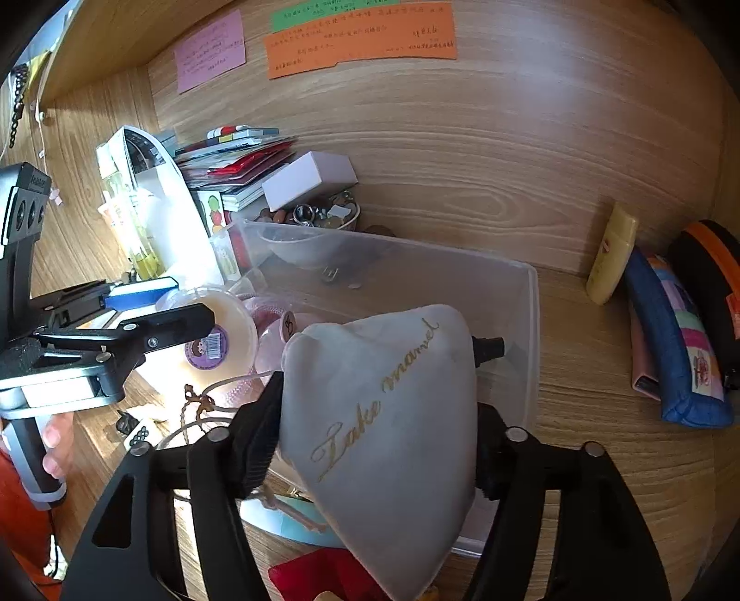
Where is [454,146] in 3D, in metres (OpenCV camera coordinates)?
(0.085, -0.156, 0.237)

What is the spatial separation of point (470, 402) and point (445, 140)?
0.815ft

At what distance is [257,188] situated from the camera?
261 millimetres

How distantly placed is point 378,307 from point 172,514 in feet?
0.703

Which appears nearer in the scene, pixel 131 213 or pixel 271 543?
pixel 271 543

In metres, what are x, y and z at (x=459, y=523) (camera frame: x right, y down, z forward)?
(0.027, 0.064, 0.063)

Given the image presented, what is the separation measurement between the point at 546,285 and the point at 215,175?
1.138 feet

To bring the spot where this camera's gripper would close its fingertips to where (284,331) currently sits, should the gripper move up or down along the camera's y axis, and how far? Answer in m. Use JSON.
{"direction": "up", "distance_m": 0.022}

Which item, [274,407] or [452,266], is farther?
[452,266]

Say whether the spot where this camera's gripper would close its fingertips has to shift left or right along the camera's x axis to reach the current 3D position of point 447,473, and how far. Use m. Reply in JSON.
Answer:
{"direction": "right", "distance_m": 0.023}

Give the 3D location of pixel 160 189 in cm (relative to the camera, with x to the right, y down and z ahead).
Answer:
(-22.8, -13.0, 23.6)

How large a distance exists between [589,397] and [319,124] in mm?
365

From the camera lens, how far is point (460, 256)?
0.176 metres

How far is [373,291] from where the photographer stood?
0.788 feet

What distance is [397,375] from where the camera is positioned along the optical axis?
9.3 centimetres

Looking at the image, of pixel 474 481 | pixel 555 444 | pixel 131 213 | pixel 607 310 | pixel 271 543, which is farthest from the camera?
pixel 131 213

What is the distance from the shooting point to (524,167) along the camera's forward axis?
0.221 metres

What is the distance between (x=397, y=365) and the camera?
0.096 m

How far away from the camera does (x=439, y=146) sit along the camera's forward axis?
0.798 ft

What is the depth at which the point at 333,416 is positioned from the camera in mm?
87

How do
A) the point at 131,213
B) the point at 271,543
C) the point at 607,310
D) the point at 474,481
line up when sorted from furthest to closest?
the point at 131,213 > the point at 607,310 > the point at 271,543 > the point at 474,481

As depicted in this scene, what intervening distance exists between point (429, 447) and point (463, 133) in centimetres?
26.5

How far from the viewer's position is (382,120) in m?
0.244

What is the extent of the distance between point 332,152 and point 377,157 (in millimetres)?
54

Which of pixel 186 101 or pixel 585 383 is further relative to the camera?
pixel 186 101

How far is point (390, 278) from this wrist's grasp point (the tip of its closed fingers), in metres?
0.108

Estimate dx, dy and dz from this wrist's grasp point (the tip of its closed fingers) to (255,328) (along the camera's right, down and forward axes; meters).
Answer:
(-0.070, -0.023, 0.038)
